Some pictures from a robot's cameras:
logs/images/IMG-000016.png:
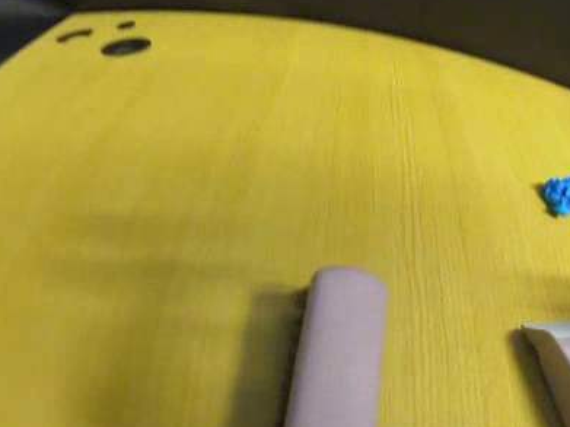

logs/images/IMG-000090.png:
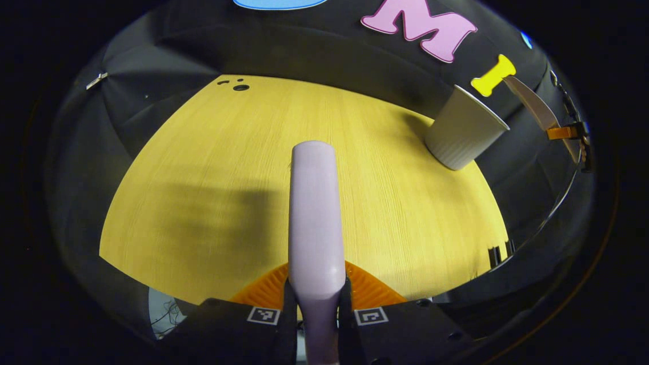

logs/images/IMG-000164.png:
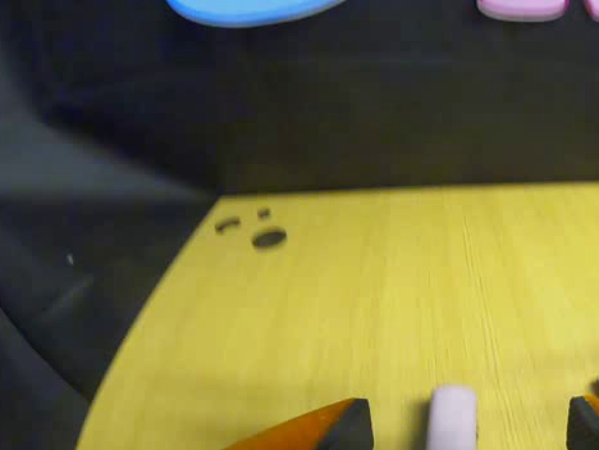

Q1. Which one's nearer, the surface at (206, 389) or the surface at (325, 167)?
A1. surface at (206, 389)

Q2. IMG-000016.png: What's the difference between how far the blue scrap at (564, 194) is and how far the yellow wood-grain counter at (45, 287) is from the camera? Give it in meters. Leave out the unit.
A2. 0.095

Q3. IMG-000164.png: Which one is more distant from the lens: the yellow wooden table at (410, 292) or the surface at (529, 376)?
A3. yellow wooden table at (410, 292)

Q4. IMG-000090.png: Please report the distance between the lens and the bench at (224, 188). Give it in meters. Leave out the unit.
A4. 0.265

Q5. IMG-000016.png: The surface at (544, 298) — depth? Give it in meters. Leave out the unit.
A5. 0.273

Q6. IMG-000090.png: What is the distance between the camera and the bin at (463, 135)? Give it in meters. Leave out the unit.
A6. 0.362

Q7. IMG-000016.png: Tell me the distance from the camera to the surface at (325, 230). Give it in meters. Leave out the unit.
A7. 0.292

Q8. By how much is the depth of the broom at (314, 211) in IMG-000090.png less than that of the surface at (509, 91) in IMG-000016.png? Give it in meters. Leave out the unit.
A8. 0.378

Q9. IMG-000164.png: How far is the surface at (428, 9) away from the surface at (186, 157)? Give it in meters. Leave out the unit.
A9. 0.448

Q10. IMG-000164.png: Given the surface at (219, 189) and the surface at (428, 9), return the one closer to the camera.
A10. surface at (428, 9)

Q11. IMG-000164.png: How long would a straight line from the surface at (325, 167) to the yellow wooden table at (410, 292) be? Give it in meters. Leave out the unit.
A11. 0.274

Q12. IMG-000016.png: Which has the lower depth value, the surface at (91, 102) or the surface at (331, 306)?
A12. surface at (331, 306)

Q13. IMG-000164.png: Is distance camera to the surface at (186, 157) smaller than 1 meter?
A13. yes

